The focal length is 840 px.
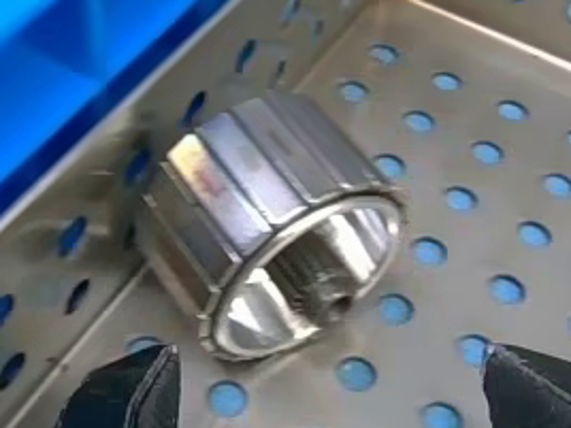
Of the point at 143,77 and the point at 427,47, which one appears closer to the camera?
the point at 143,77

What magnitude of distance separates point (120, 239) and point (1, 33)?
4.7 cm

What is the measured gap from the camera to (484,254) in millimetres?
150

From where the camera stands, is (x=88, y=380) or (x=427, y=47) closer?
(x=88, y=380)

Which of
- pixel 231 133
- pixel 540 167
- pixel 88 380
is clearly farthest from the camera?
pixel 540 167

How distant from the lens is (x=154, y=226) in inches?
4.74

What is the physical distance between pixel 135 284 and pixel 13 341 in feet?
0.100

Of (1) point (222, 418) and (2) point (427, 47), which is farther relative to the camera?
(2) point (427, 47)

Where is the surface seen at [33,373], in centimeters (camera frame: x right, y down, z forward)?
(-3.8, 2.4, 12.2)

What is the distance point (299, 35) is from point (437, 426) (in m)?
0.076

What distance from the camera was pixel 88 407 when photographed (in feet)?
0.284

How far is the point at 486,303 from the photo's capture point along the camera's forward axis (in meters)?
0.143

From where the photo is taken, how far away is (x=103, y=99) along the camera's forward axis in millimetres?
118

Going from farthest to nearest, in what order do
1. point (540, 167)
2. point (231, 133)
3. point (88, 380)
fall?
1. point (540, 167)
2. point (231, 133)
3. point (88, 380)

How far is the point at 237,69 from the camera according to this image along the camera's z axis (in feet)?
0.458

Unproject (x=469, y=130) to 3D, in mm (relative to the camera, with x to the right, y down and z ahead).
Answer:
(36, -16, 170)

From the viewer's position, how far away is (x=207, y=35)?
4.87 inches

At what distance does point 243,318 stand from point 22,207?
43 mm

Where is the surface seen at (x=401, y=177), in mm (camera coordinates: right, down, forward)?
(22, -6, 160)

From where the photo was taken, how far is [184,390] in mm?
125

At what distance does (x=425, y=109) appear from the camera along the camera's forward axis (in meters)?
0.172

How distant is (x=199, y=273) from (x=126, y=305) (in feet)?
0.094

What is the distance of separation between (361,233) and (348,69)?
0.198 feet
